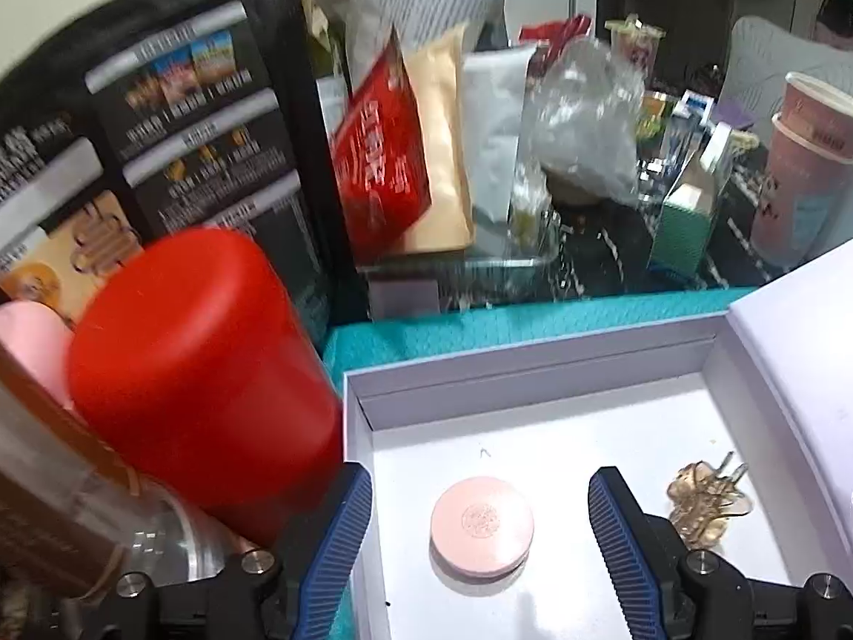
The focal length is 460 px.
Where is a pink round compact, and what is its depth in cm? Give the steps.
Position in the image: (483, 526)
Edges: (430, 527), (533, 527)
Apparent size = 533 − 430 = 103 px
True size ≈ 4.9 cm
Depth = focal length × true size / apparent size = 460 × 4.9 / 103 = 21.9 cm
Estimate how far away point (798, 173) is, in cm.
28.8
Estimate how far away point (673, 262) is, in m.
0.344
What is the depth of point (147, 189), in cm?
16.8
